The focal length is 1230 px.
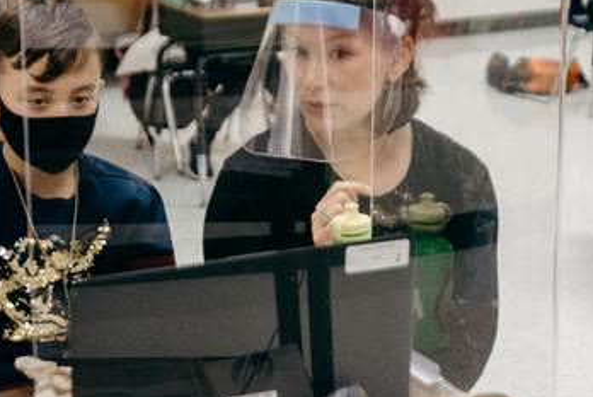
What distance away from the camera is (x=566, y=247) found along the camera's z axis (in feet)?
14.0

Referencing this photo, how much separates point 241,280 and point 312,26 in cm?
53

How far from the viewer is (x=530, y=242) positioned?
1682mm

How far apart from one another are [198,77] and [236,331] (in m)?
1.25

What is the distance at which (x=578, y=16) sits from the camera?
5.97 metres

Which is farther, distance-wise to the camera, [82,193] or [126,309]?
[82,193]

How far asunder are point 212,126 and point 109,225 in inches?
19.0

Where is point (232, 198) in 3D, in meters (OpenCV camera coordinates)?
(-0.09, 0.00, 1.80)

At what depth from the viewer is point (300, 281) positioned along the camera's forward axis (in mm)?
1285

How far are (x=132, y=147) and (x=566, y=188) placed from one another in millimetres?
3398

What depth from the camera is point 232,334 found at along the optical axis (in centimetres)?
126

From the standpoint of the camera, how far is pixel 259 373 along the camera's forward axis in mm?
1278

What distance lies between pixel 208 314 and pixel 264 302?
0.20 feet

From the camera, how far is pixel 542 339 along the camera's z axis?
1.67 m

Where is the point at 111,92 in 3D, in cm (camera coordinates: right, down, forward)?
(-26, -15, 174)

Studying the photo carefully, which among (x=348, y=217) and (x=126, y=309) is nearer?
(x=126, y=309)

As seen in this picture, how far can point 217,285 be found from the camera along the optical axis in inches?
49.2

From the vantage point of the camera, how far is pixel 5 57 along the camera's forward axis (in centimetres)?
176

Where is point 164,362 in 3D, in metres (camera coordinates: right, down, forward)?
(-0.13, 0.16, 1.24)

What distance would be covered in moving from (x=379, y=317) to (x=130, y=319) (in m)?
0.28

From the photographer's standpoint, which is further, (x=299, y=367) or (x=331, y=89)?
(x=331, y=89)
